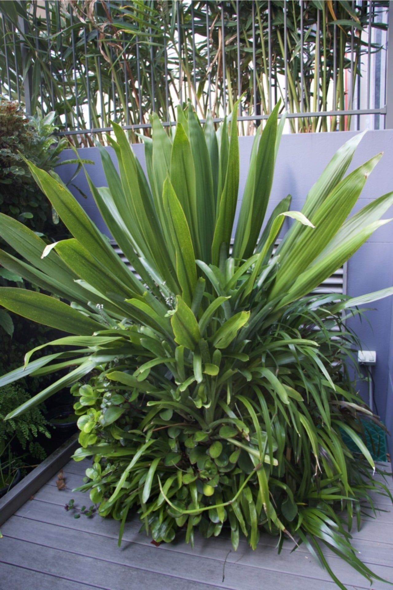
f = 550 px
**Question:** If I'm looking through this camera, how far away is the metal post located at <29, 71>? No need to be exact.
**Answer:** 353 centimeters

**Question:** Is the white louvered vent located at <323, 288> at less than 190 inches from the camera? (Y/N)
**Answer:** Y

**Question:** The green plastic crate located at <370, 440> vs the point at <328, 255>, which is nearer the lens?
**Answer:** The point at <328, 255>

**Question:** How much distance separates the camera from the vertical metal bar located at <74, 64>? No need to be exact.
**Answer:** 336 centimeters

